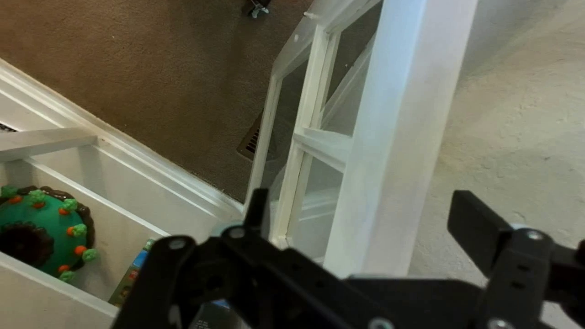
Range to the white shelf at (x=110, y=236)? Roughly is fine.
27 in

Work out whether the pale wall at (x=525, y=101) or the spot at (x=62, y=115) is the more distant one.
the spot at (x=62, y=115)

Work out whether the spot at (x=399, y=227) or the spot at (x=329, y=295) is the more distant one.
the spot at (x=399, y=227)

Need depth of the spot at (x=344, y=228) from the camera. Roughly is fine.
7 in

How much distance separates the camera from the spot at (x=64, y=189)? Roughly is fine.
26 in

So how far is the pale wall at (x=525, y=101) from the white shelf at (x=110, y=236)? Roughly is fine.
29 in

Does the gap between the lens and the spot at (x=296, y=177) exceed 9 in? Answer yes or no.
yes

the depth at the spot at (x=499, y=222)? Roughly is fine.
5 in

